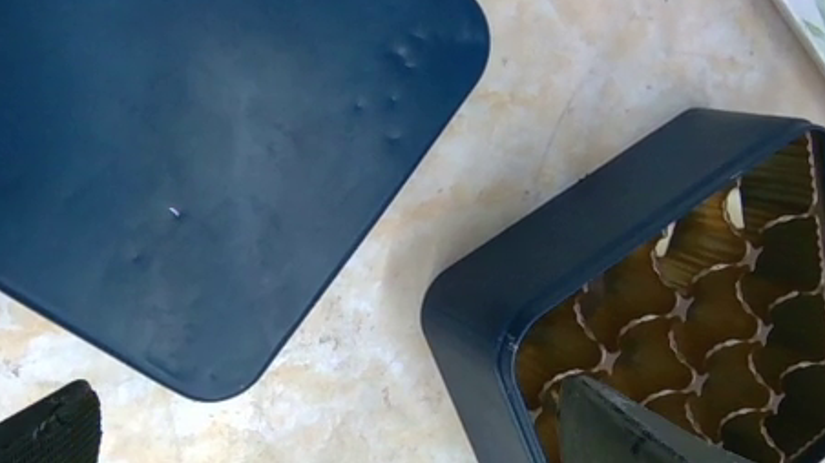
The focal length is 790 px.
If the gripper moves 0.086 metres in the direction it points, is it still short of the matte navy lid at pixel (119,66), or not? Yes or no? Yes.
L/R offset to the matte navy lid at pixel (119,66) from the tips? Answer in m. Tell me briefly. 0.067 metres left, approximately.
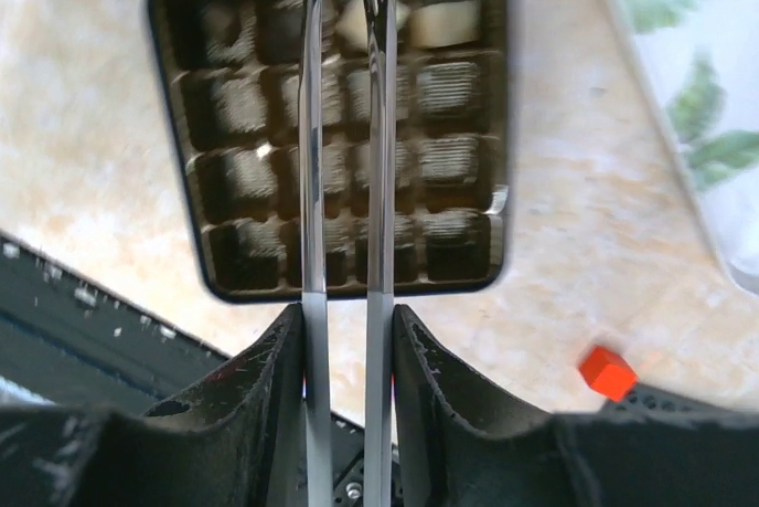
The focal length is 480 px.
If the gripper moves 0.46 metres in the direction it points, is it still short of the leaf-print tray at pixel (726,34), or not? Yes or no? No.
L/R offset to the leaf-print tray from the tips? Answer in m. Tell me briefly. 0.215 metres right, approximately.
